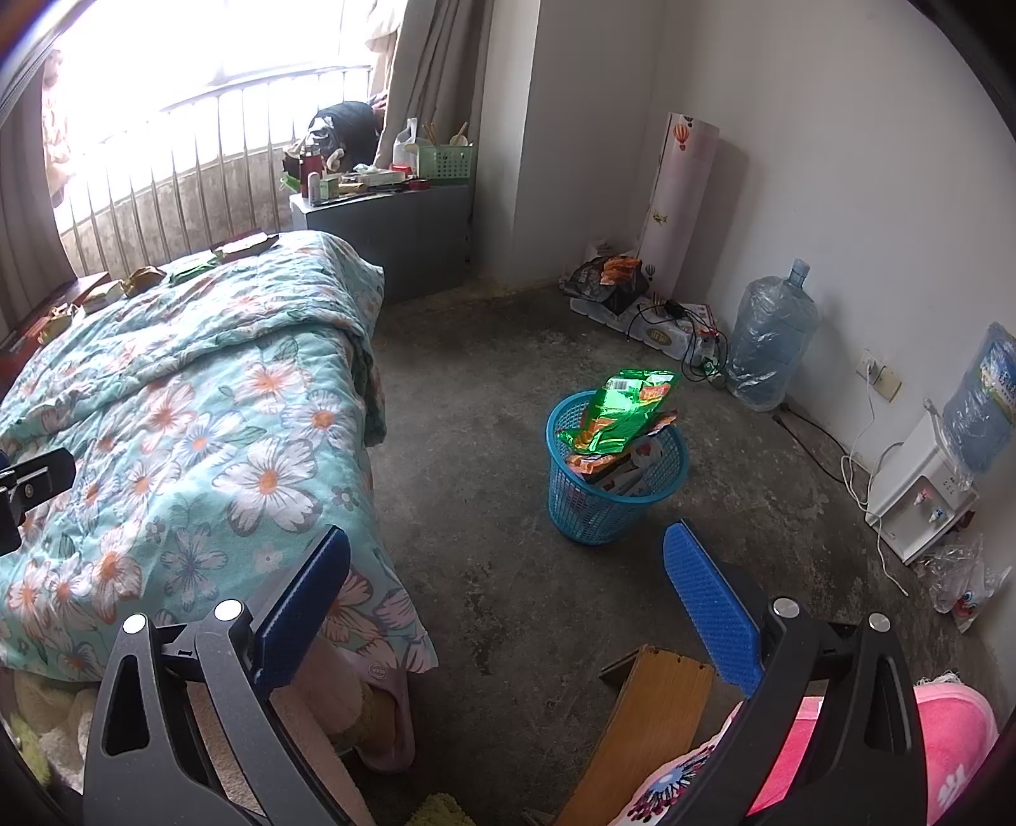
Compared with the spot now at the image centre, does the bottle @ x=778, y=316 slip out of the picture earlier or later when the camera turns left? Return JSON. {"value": "earlier"}
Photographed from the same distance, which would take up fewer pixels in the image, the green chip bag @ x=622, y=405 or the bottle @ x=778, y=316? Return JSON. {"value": "the green chip bag"}
